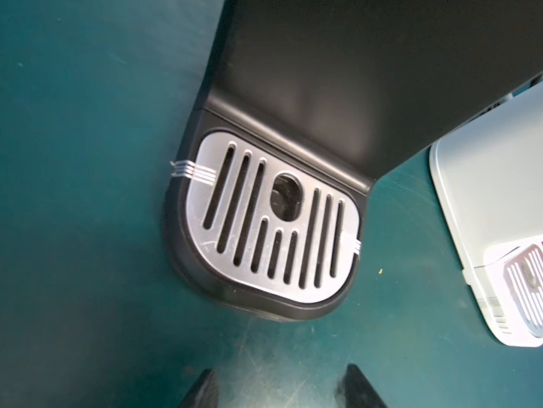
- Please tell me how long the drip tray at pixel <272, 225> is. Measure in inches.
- About 3.9 in
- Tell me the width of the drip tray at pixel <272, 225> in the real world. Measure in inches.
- About 2.7 in
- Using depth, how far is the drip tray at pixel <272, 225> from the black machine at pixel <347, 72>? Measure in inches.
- About 3.0 in
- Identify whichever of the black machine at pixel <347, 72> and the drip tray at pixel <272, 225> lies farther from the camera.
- The drip tray
